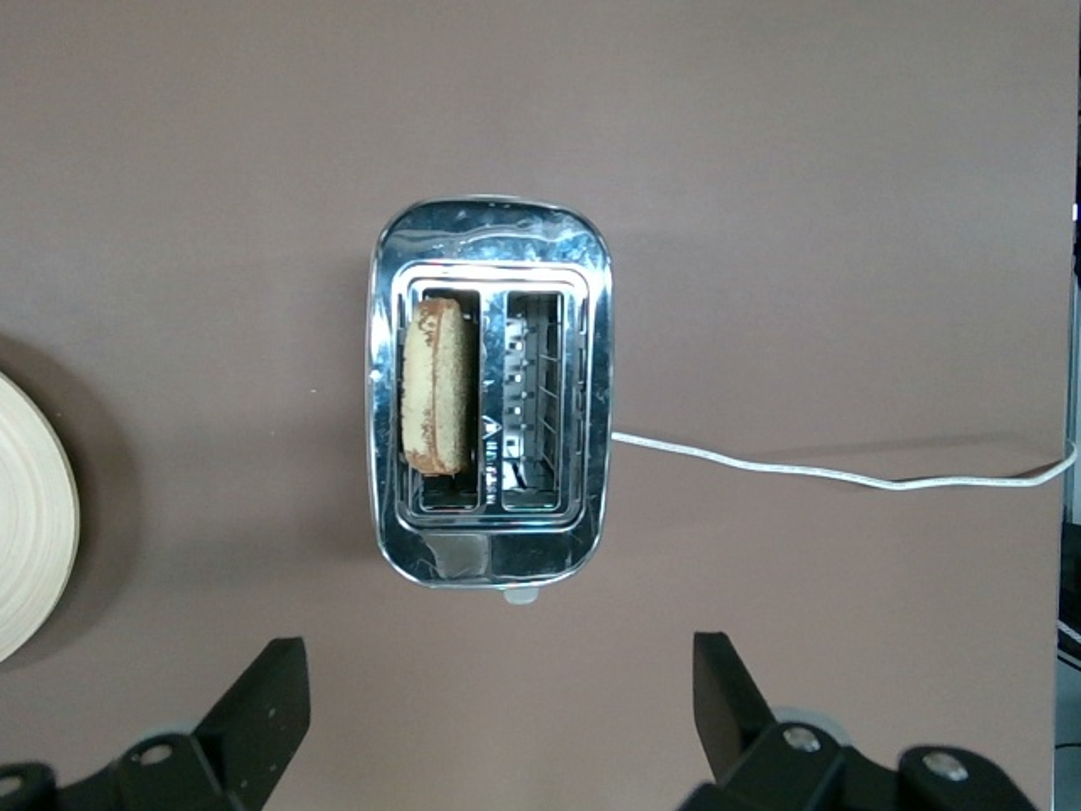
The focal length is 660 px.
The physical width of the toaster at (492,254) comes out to 15.5 cm.
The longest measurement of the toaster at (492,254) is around 24.7 cm.
